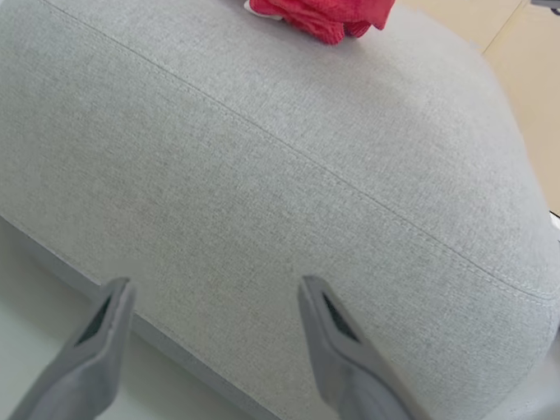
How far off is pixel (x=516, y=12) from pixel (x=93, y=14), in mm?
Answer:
about 1356 mm
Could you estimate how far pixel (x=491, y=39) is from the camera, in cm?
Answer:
about 136.7 cm
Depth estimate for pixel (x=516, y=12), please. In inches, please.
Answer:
about 52.1 in
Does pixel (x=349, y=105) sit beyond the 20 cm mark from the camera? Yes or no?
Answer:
yes
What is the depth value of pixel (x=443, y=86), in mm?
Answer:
about 454 mm
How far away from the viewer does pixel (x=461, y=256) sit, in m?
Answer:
about 0.298 m
